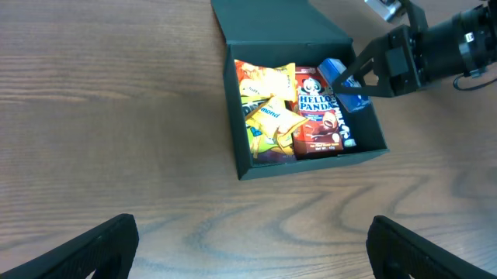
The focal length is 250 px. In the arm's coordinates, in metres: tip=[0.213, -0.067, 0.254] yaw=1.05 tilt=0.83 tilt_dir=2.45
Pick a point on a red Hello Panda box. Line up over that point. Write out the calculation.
Red Hello Panda box: pixel (318, 115)
Where the gripper would land: (211, 232)
Gap right in the image ≈ 0.143 m
Gap up in the image ≈ 0.164 m
Image right, in the arm's axes = (cos(yaw), sin(yaw)) = (cos(1.05), sin(1.05)) = (0.498, 0.867)
Image up, in the arm's axes = (-sin(yaw), cos(yaw)) = (-0.867, 0.498)
Move = gap right × image right + gap up × image up = 0.143 × (0.498, 0.867) + 0.164 × (-0.867, 0.498) = (-0.071, 0.206) m
Target = tip + move = (0.213, -0.067) + (-0.071, 0.206) = (0.142, 0.139) m
Distance to move = √((-0.071)² + 0.206²) = 0.218 m
Lined up before the move (within 0.02 m)? 0.218 ≥ 0.02, so no
